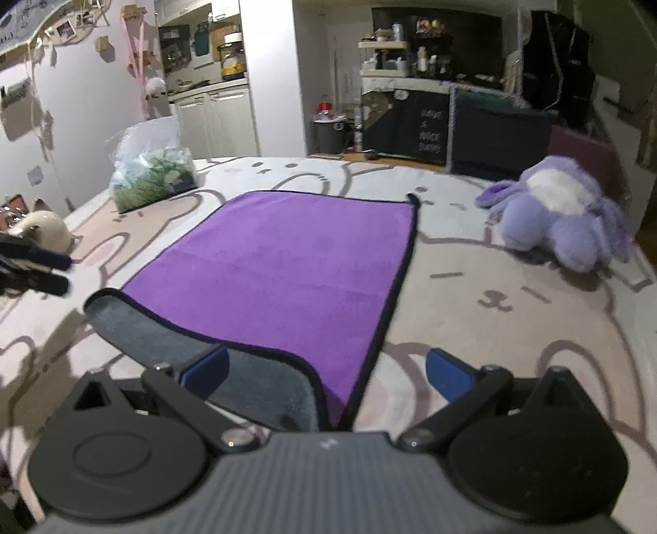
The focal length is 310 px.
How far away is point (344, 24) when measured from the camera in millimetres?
1772

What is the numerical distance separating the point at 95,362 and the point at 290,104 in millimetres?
2190

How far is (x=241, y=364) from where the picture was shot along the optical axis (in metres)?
0.21

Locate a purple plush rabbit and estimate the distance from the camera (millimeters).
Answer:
(558, 214), 272 millimeters

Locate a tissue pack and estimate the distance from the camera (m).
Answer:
[154,176], 0.484 m

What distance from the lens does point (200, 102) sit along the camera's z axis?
2193 mm

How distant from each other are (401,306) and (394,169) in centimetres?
34.9

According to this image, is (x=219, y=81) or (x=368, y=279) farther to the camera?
(x=219, y=81)

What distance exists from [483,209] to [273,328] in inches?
13.55

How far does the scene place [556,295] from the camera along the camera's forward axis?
0.26m

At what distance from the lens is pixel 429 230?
1.204 feet

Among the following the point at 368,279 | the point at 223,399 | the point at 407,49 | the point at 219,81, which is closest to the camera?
the point at 223,399

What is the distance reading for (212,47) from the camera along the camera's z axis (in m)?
2.23

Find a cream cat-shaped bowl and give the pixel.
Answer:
(41,231)

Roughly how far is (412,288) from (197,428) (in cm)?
25.5

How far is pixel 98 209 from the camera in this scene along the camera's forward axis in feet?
1.80

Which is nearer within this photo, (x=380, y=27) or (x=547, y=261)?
(x=547, y=261)

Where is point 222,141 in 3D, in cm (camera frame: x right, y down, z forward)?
(-93.3, -121.8, 239.9)

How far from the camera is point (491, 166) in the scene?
97.3 cm

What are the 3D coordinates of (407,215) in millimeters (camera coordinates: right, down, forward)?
(104, -84, 386)
